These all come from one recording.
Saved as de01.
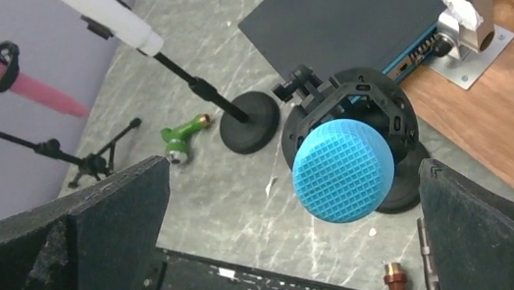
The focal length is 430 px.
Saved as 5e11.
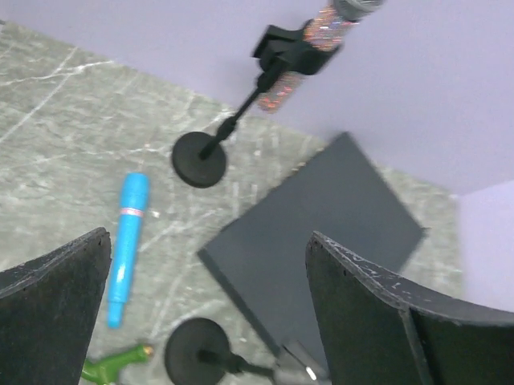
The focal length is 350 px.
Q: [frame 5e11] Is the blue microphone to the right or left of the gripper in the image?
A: left
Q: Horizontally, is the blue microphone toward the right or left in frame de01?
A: right
